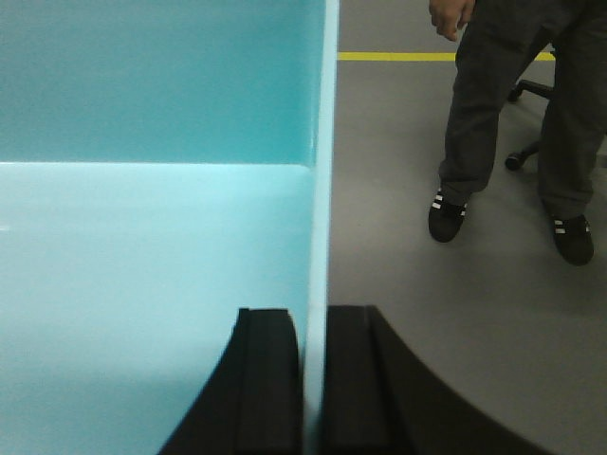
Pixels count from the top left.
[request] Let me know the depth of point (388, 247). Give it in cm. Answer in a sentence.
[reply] The camera sees point (388, 247) at a depth of 142.8 cm.
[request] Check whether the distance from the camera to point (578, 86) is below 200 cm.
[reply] yes
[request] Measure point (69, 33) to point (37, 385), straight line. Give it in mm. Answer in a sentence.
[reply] In the real scene, point (69, 33) and point (37, 385) are separated by 169 mm, point to point.
